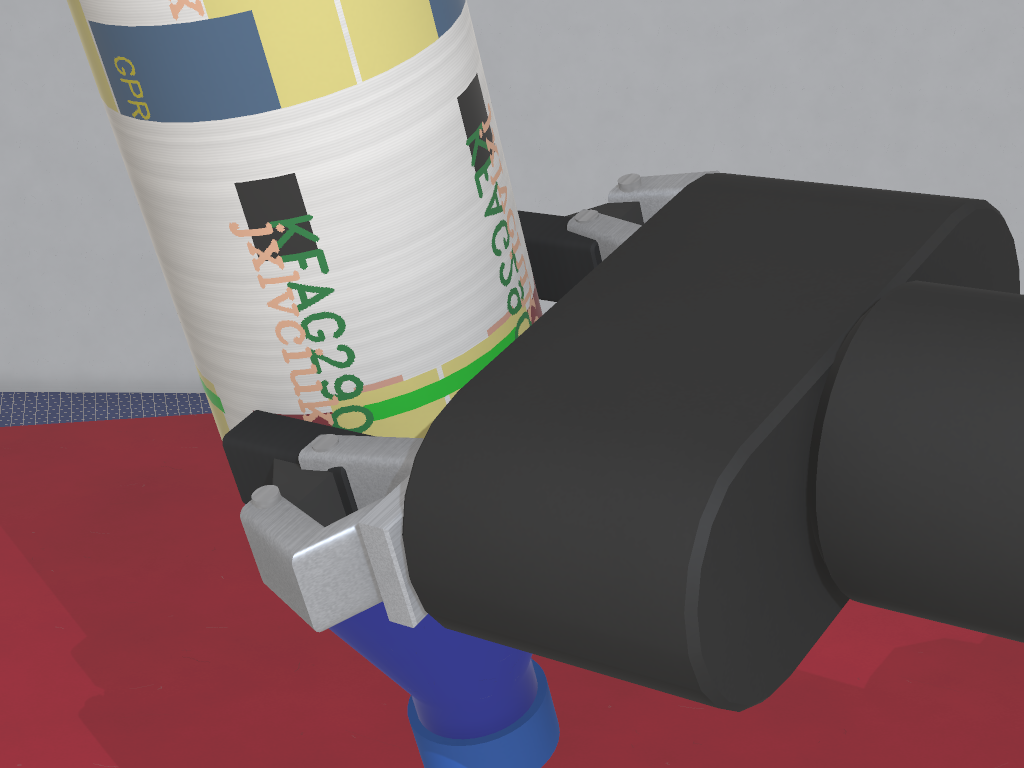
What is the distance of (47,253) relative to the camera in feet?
10.550

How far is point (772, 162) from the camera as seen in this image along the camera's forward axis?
10.344ft

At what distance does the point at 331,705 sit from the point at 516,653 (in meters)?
0.272

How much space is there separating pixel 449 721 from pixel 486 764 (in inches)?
0.48

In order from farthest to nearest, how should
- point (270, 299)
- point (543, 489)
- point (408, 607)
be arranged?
1. point (270, 299)
2. point (408, 607)
3. point (543, 489)

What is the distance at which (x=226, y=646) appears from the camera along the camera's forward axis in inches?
26.88

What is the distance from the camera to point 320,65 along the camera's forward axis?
30.1 centimetres

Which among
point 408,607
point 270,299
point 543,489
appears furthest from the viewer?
point 270,299

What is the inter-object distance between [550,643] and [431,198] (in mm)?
79

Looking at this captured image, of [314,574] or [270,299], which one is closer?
[314,574]

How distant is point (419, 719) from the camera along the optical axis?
40.2cm

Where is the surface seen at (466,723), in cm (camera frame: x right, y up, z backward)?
(-0.9, -6.9, -39.2)

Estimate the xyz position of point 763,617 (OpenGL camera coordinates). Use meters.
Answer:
(0.036, -0.034, -0.279)

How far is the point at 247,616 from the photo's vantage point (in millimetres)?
706

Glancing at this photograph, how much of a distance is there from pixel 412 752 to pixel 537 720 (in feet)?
0.729

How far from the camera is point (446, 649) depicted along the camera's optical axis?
367 mm

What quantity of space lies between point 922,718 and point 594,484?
39.2 centimetres

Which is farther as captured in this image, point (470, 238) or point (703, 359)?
point (470, 238)

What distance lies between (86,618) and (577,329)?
441mm

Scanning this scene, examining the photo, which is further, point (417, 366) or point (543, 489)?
point (417, 366)

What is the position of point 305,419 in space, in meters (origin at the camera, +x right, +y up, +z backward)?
(-0.036, -0.006, -0.334)

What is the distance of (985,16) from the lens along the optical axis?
3.075 meters

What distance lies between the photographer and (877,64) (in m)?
3.101
